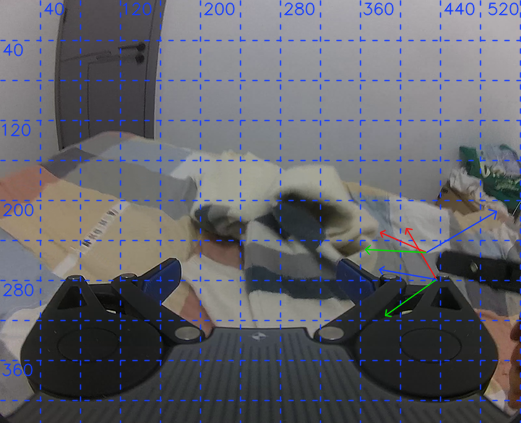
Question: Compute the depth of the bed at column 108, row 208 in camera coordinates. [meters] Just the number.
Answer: 0.454

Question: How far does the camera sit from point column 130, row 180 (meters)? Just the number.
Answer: 0.565

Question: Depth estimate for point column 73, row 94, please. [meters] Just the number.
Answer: 1.139

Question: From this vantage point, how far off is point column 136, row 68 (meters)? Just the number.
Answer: 1.060

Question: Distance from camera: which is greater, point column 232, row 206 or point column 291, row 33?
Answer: point column 291, row 33

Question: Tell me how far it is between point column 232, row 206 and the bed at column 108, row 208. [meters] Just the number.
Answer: 0.288

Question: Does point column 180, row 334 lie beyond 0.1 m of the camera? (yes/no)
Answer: No.

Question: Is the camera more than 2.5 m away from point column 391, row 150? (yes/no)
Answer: No.

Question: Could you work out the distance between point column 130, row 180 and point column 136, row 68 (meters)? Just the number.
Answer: 0.922

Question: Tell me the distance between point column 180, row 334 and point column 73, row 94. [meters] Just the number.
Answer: 1.823

